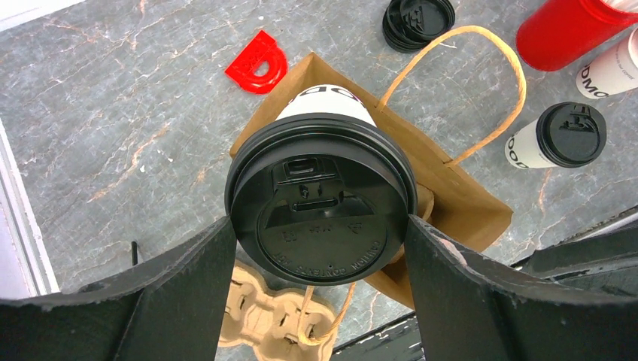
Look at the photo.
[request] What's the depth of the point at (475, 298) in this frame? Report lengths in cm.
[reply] 7.7 cm
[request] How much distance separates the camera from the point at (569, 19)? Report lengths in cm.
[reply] 46.0 cm
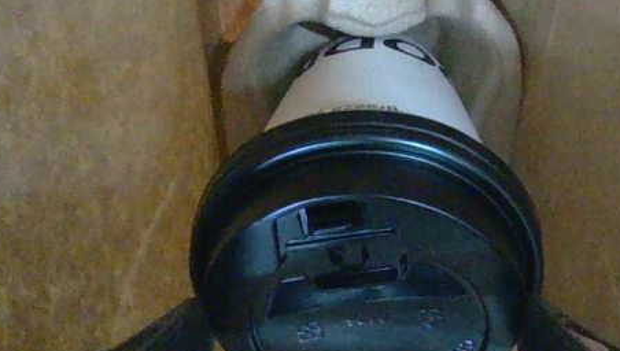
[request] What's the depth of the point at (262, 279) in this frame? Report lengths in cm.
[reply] 12.4 cm
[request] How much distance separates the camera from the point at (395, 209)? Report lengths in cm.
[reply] 11.6 cm
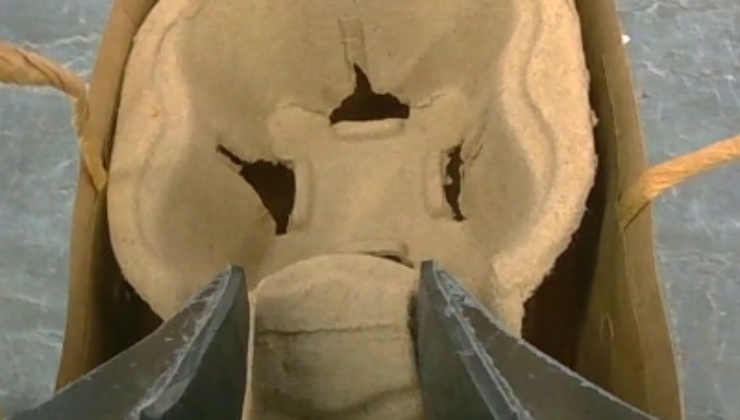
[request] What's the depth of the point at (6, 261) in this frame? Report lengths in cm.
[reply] 45.0 cm
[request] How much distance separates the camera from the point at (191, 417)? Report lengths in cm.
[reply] 9.2 cm
